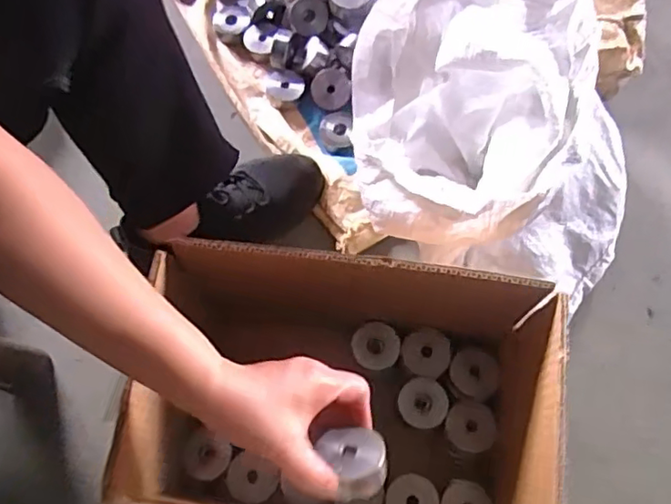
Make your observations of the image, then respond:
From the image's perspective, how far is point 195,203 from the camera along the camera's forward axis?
1.929ft

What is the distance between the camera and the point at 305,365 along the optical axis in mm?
395

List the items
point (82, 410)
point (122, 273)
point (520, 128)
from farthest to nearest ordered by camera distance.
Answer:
point (82, 410), point (520, 128), point (122, 273)

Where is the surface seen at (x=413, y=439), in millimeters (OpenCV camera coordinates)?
(74, 178, 566)

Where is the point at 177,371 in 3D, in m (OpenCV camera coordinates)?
(-0.098, 0.074, 0.365)

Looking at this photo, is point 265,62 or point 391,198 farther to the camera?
point 265,62

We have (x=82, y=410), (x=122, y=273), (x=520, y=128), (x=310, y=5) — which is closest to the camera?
(x=122, y=273)

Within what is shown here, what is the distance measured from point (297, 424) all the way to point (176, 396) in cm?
7.8

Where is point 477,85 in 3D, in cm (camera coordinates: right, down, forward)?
(15.8, -18.6, 67.6)

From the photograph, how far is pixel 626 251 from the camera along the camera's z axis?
706 mm

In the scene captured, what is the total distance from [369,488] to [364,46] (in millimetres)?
422

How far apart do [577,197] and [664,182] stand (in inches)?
6.52

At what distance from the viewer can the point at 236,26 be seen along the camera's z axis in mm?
799

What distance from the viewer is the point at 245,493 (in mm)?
552

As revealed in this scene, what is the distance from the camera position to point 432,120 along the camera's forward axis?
72.5 cm

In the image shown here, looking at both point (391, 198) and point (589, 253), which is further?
point (589, 253)

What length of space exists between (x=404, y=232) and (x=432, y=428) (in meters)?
0.190

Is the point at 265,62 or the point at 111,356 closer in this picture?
the point at 111,356

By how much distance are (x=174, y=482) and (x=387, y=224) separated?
31.5cm

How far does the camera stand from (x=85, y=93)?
447mm

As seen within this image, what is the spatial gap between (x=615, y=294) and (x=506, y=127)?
0.271m

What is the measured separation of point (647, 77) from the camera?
2.534ft

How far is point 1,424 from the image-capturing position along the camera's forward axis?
2.141 ft
